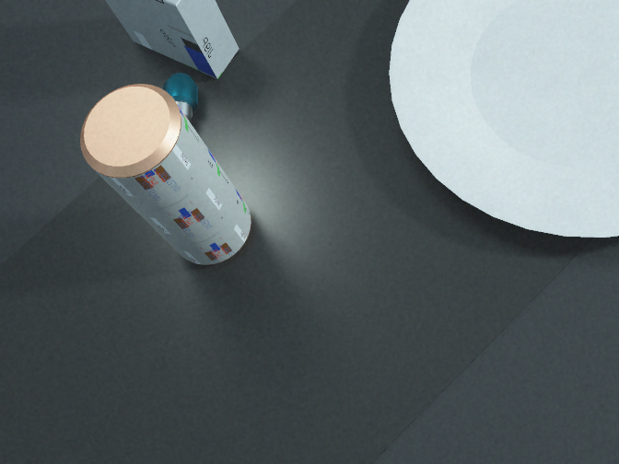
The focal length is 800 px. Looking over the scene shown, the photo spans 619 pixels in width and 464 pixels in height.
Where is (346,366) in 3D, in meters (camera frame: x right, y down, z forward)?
(0.022, 0.079, 0.464)

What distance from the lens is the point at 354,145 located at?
1.702 ft

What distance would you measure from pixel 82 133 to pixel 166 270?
13.5cm

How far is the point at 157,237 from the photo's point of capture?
523mm

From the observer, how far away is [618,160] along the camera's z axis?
18.60 inches

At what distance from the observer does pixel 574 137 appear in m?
0.484

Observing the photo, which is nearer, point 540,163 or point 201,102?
point 540,163

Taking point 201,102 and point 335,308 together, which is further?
point 201,102

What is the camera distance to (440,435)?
440 mm

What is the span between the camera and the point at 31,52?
608 millimetres

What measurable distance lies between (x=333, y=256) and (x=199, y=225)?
0.089 meters

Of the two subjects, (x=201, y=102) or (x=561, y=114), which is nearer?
(x=561, y=114)

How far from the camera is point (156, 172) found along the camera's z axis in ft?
1.289

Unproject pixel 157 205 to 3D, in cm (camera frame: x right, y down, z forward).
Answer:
(-8.0, -1.4, 42.1)

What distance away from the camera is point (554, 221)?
1.485 ft

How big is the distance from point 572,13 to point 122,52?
0.318m

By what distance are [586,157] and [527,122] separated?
0.042 meters
